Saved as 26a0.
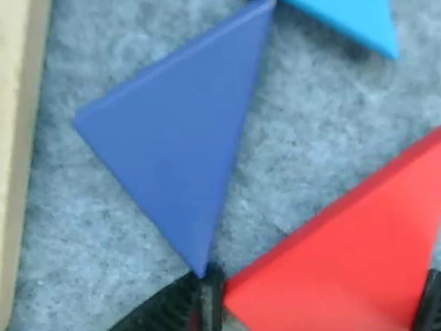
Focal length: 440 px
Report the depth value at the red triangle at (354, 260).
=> 9.8 cm.
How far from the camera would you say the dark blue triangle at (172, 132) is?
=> 9.2 cm.
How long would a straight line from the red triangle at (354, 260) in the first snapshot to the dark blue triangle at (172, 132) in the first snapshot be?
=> 5.0 cm.
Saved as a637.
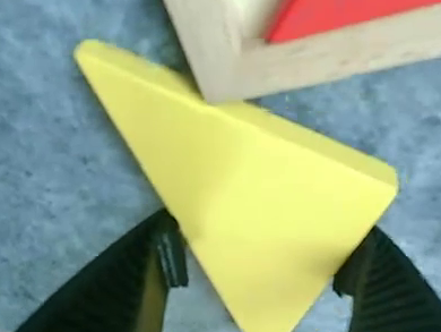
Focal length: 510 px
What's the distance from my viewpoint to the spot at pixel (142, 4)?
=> 9.7 cm.
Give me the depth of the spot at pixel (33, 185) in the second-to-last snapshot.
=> 11.2 cm.
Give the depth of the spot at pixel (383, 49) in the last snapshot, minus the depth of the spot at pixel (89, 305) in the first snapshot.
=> -3.8 cm.
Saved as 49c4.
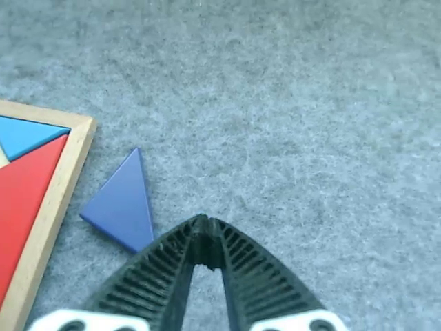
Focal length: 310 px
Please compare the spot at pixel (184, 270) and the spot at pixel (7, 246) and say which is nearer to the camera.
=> The spot at pixel (184, 270).
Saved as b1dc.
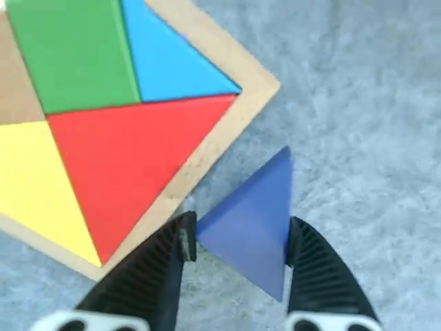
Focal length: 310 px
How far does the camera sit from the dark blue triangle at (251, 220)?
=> 11.5 cm.
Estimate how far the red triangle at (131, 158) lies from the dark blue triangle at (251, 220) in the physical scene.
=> 5.3 cm.
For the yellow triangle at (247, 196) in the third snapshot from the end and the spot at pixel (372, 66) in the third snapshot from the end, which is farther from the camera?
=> The yellow triangle at (247, 196) in the third snapshot from the end.
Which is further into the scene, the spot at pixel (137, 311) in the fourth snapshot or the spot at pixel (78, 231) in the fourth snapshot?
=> The spot at pixel (78, 231) in the fourth snapshot.
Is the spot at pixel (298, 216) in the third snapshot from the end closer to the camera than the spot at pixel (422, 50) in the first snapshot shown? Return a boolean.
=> False
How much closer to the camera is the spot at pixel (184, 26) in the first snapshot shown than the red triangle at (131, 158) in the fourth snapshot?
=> 2.7 cm.
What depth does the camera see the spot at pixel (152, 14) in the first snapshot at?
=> 9.6 cm.
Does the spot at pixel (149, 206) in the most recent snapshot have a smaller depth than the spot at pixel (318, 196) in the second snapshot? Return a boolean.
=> False
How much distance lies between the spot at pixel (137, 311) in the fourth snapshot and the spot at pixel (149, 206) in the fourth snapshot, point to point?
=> 5.9 cm.
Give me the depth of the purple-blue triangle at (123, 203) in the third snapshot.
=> 15.9 cm.
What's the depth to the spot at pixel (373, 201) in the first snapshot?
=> 9.2 cm.
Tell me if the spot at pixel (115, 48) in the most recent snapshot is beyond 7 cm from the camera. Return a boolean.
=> True
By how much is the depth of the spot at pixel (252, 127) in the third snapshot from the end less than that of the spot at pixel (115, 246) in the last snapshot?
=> 3.9 cm.
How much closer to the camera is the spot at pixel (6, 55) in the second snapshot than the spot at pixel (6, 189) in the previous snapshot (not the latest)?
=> 4.9 cm.
